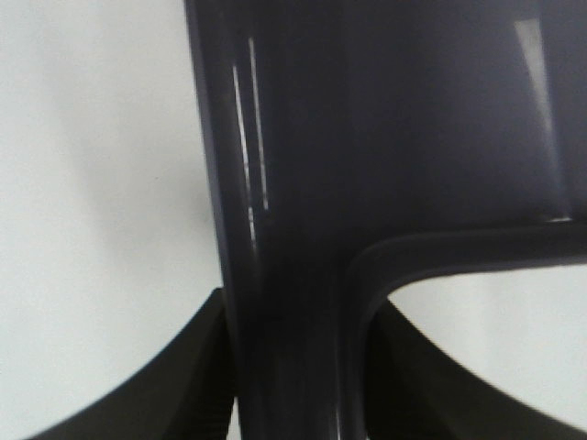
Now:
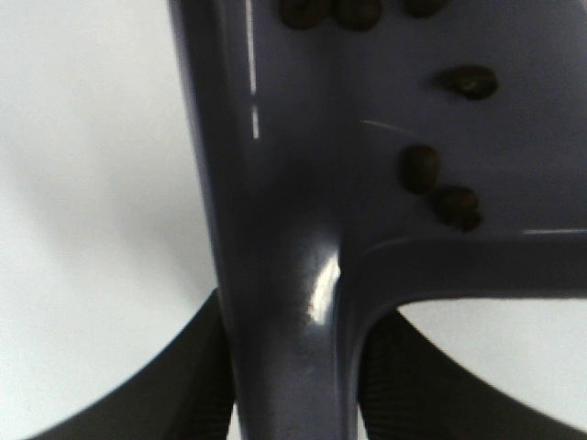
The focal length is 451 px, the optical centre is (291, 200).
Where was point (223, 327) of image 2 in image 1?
on the gripper
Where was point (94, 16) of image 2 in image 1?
out of view
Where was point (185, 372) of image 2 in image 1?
on the gripper
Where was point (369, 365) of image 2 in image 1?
on the gripper
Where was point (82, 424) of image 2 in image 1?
on the gripper
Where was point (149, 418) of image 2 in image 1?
on the gripper
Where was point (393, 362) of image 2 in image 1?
on the gripper
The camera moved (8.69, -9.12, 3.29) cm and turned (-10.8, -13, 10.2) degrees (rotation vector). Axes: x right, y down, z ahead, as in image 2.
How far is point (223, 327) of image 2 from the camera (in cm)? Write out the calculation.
In image 1: it moves with the camera, so can't triangulate
Estimated depth ~ 9.8 cm
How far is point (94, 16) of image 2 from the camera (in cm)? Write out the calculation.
In image 1: out of view, so can't triangulate
Estimated depth ~ 11.9 cm
